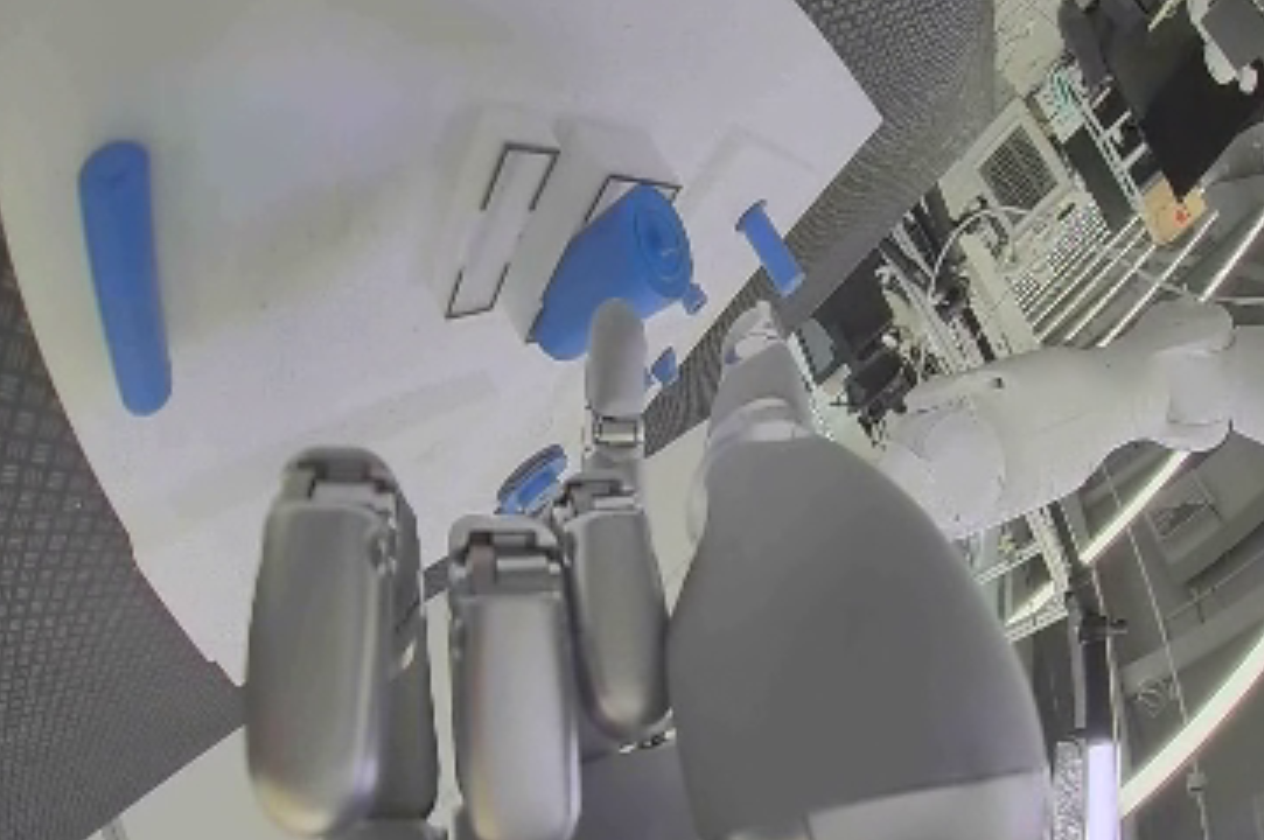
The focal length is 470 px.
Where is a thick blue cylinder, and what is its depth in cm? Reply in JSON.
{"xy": [639, 253], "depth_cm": 14.5}
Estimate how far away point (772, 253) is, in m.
0.245
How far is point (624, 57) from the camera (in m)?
0.120
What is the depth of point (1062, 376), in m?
0.332
